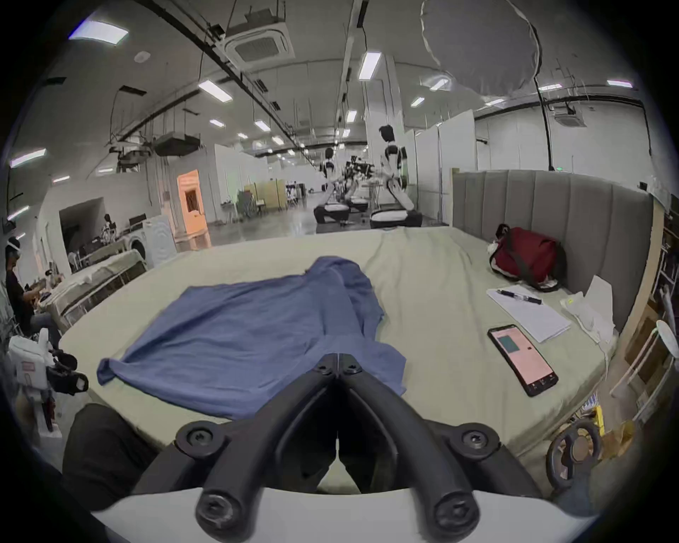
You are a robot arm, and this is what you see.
closer to camera: the point at (265, 152) or the point at (421, 363)? Answer in a sentence. Answer: Of the two, the point at (265, 152) and the point at (421, 363), the one nearest the camera is the point at (421, 363).
closer to camera: the point at (390, 203) or the point at (491, 265)? Answer in a sentence. Answer: Of the two, the point at (390, 203) and the point at (491, 265), the one nearest the camera is the point at (491, 265).
closer to camera: the point at (278, 361) or the point at (419, 264)? Answer in a sentence. Answer: Of the two, the point at (278, 361) and the point at (419, 264), the one nearest the camera is the point at (278, 361).
What's the distance from my viewpoint to the point at (322, 254)? Answer in centimeters. Tell me briefly. Answer: The depth of the point at (322, 254) is 83.2 cm.
how far is it the point at (421, 363) to the point at (419, 264)
Answer in centimeters. Answer in a sentence. Answer: Measured in 3D, the distance from the point at (421, 363) to the point at (419, 264) is 41.8 cm.
Distance from the point at (390, 203) to the point at (322, 254)? Answer in centimeters. Answer in a sentence. Answer: The segment joining the point at (322, 254) and the point at (390, 203) has a length of 488.2 cm.
Estimate how far the point at (278, 361) lies from the point at (265, 152) in the physical scene. Answer in centimeters. Answer in a sentence. Answer: As the crow flies, the point at (265, 152) to the point at (278, 361) is 863.5 cm.
